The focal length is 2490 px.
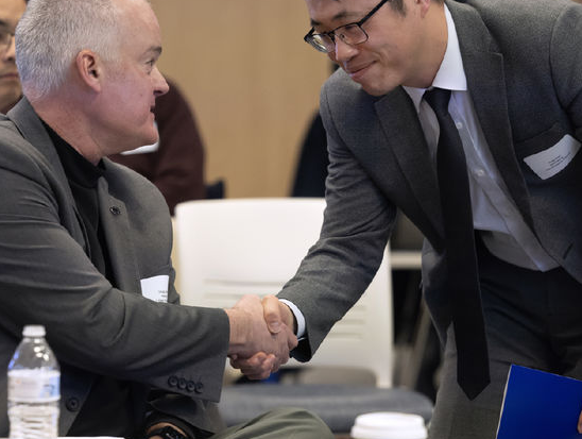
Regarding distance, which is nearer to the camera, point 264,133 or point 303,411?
point 303,411

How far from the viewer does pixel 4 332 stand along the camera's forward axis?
13.1 feet

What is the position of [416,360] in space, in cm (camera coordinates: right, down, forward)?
(46, 52, 920)

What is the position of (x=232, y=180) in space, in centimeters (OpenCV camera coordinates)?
(-30, -20, 1276)

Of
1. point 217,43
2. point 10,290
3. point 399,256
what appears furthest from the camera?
point 217,43

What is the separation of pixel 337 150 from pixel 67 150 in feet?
2.22

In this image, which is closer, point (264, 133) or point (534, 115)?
point (534, 115)

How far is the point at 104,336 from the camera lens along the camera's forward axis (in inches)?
157

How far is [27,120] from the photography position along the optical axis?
14.2 feet

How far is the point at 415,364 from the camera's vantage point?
926 centimetres

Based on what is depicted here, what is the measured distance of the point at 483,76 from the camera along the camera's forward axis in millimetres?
4345

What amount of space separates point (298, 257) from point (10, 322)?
9.70ft

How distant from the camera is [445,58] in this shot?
4399 mm

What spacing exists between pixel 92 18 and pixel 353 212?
0.76 metres

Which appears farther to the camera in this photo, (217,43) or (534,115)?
(217,43)

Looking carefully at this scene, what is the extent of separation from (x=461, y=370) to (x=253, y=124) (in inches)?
317

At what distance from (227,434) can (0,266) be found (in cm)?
59

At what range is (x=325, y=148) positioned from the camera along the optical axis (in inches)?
373

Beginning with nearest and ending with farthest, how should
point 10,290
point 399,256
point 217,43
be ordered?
1. point 10,290
2. point 399,256
3. point 217,43

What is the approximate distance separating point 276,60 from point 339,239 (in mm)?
7658

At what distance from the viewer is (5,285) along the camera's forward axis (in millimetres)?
3945

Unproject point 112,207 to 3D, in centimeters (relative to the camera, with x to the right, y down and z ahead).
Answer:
(-33, -2, 456)

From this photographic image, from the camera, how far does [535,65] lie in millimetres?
4305
